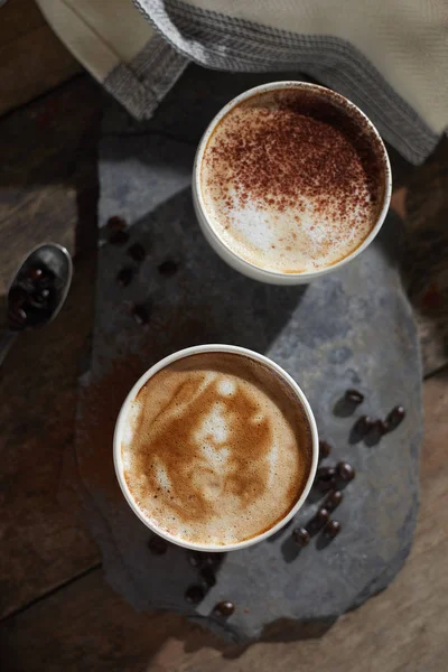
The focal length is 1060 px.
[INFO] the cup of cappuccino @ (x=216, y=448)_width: 8.8 centimetres
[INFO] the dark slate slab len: 25.0 centimetres
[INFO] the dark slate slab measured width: 17.1 centimetres
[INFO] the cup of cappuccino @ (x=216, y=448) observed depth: 45.6 centimetres
